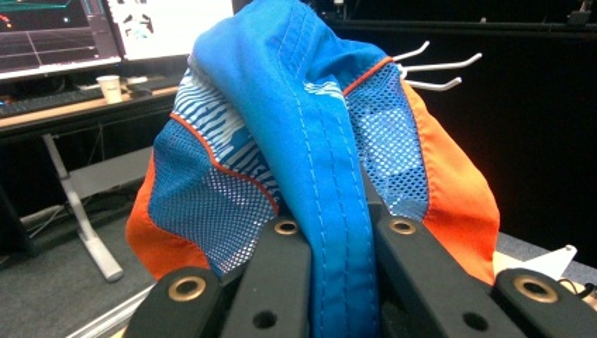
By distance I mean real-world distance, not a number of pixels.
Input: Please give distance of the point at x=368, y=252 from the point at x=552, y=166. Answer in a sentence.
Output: The distance from the point at x=368, y=252 to the point at x=552, y=166 is 146.3 cm.
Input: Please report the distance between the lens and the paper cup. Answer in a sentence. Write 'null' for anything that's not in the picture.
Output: The paper cup appears at a camera distance of 110.1 cm.
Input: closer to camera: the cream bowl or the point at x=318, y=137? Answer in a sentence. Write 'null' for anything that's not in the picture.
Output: null
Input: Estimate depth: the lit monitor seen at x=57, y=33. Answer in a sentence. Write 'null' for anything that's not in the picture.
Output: The lit monitor seen at x=57, y=33 lies at roughly 119.1 cm from the camera.
